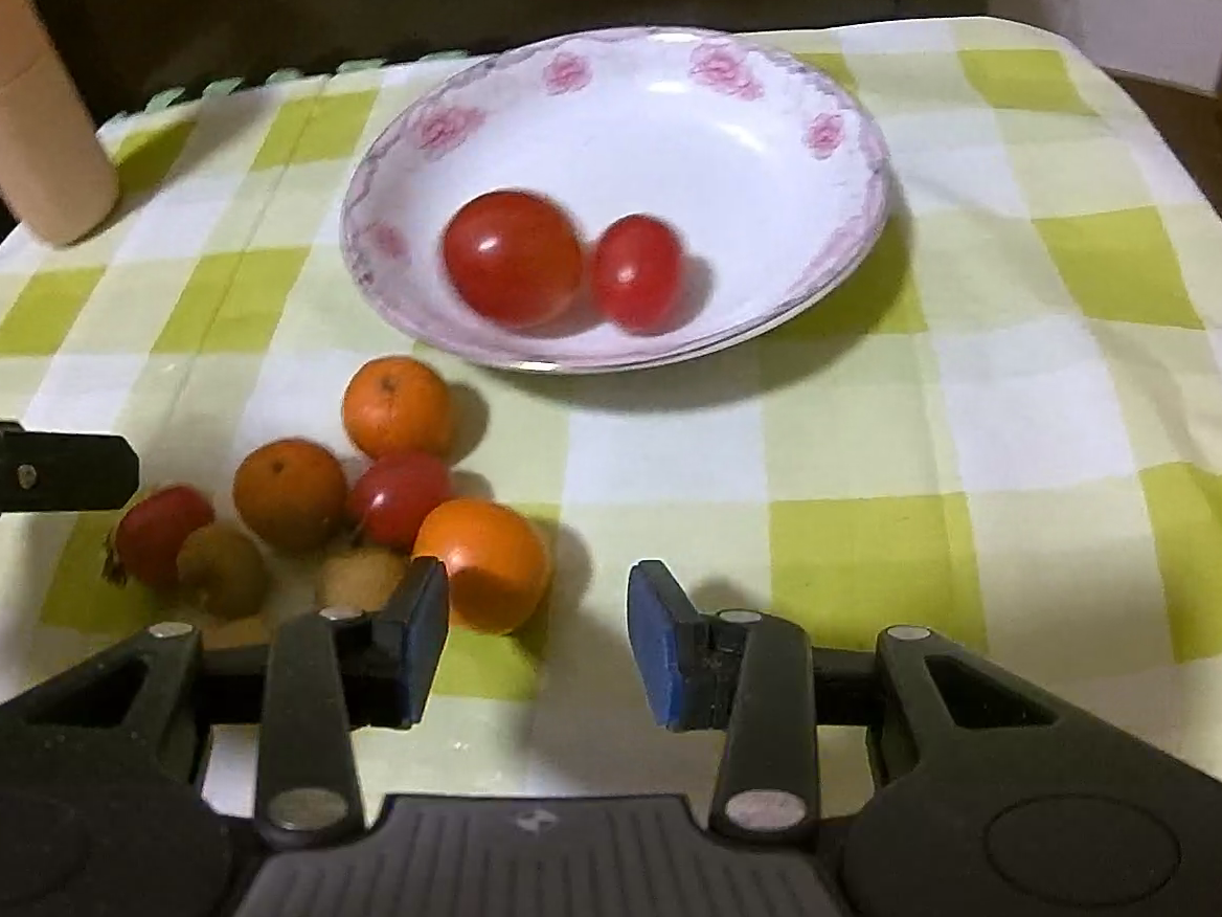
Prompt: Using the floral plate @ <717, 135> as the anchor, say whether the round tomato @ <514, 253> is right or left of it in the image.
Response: left

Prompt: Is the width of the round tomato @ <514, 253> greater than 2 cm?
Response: yes

